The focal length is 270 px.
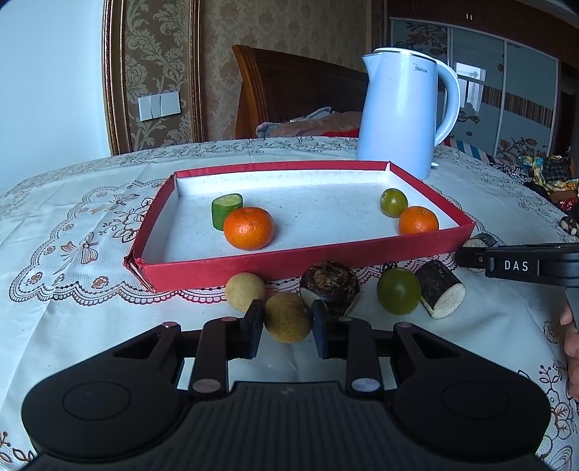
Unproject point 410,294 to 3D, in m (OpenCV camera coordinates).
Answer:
(0.085, 0.036, 0.170)

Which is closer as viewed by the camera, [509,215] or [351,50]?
[509,215]

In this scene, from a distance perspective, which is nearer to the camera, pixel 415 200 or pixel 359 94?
pixel 415 200

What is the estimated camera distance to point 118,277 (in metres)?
0.206

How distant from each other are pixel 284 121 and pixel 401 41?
2909mm

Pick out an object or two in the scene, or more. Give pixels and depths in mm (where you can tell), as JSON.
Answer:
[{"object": "red tray", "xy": [308, 261], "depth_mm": 203}, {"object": "wooden chair", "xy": [289, 94], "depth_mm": 1307}, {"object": "brown water chestnut", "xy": [330, 286]}, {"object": "pale blue electric kettle", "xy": [405, 112], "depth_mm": 390}, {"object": "tan round fruit", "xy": [287, 317], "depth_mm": 139}, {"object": "green fruit", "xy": [394, 202], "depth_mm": 285}]

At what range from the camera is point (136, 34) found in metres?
0.620

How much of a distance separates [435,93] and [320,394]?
51.4 cm

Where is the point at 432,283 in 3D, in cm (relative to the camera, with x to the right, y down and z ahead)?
(10.9, 3.1, 17.9)

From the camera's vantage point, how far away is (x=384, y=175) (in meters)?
0.387

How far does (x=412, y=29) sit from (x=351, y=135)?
2.902m

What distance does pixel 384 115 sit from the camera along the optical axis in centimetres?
40.8

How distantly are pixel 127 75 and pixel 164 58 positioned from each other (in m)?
0.165

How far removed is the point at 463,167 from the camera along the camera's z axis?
551mm

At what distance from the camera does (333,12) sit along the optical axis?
152.1 cm

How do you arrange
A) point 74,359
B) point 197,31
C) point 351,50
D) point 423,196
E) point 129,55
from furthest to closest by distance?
1. point 351,50
2. point 197,31
3. point 129,55
4. point 423,196
5. point 74,359

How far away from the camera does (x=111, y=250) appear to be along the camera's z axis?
0.780 ft

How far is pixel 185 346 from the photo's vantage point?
0.301ft
